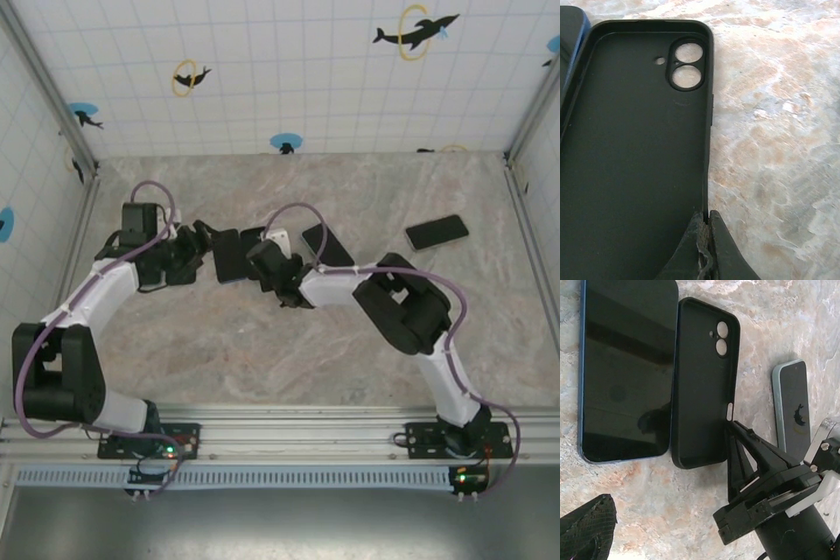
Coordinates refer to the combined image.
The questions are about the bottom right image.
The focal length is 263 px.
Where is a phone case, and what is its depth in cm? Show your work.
Position in the image: (702, 390)
Edges: (700, 466), (710, 304)
Apparent span = √((710 - 700)² + (466 - 304)²) = 162 px
Physical span ≈ 15.3 cm
Distance from the camera = focal length · physical span / apparent span = 263 · 15.3 / 162 = 24.8 cm
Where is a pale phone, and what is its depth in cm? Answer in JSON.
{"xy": [790, 406], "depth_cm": 35.0}
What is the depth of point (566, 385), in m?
0.170
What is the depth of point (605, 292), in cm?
17.5
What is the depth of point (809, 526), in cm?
20.5
